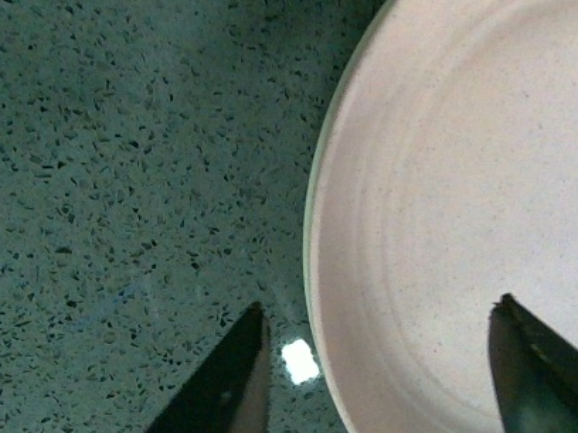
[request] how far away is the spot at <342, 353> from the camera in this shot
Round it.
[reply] 17 cm
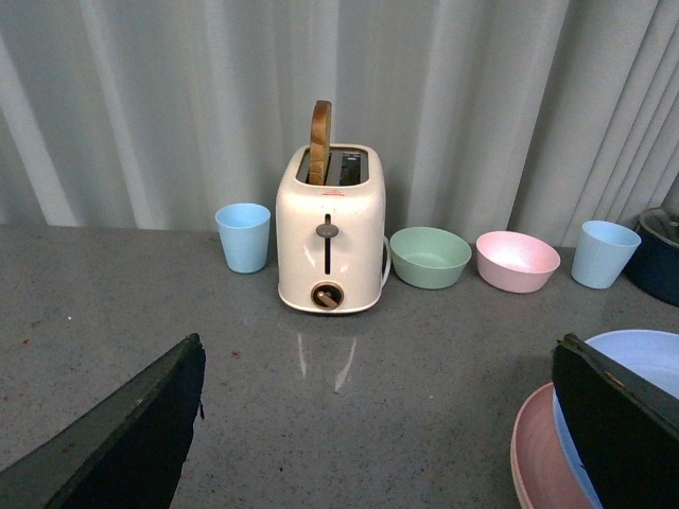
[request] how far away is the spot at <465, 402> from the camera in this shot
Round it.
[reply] 44 cm
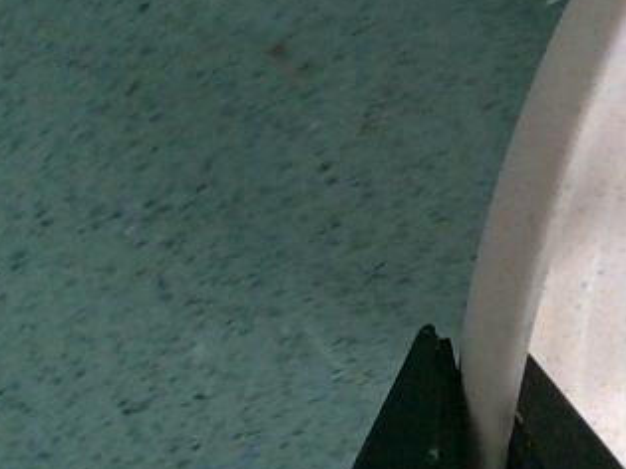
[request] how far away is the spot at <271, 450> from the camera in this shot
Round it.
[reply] 25 cm
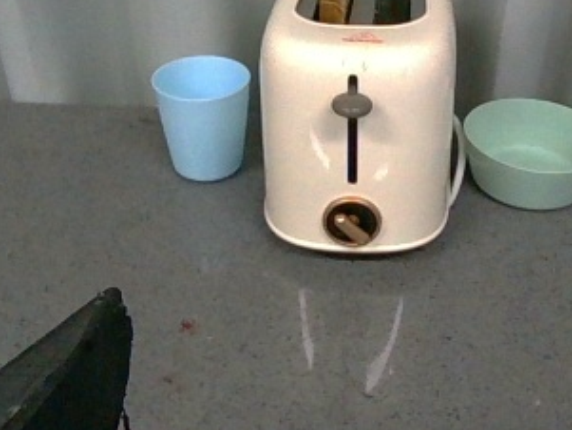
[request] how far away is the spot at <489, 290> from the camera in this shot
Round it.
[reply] 52 cm
